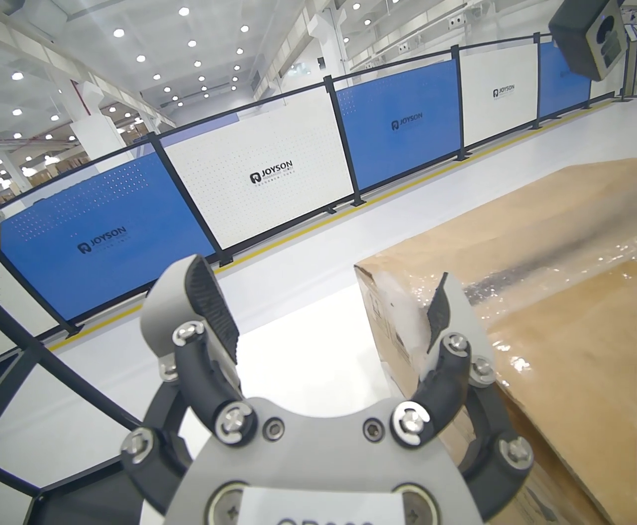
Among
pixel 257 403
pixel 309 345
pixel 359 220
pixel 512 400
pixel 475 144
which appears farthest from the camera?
pixel 475 144

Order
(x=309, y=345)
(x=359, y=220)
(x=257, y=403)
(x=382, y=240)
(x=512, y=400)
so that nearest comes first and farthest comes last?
(x=257, y=403)
(x=512, y=400)
(x=309, y=345)
(x=382, y=240)
(x=359, y=220)

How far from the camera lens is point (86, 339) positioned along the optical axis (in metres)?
1.80

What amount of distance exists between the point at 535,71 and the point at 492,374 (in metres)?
4.36

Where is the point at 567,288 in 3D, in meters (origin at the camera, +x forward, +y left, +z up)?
(0.119, -0.130, -0.014)

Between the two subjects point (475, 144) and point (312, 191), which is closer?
point (312, 191)

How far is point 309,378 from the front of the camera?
1.086 ft

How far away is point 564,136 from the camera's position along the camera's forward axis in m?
2.51

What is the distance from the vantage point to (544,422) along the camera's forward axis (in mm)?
82

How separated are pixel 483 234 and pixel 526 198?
0.09 metres

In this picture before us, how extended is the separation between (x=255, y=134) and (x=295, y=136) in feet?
1.16

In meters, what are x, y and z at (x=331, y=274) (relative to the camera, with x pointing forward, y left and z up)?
(1.614, -0.046, -0.081)

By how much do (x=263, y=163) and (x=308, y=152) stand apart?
429 mm

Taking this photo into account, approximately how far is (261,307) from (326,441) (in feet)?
5.09

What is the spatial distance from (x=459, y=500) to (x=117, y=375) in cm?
189.7

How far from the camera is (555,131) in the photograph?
8.926ft

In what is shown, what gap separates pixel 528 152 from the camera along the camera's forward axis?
2435 millimetres

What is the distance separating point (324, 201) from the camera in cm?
244.8

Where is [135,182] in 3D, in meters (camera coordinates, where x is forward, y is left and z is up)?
(1.856, 1.538, 0.654)

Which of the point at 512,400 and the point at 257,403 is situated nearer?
the point at 257,403

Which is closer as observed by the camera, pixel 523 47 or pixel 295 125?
pixel 295 125

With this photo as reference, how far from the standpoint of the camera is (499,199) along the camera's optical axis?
0.26 m

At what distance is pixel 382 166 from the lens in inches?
99.39
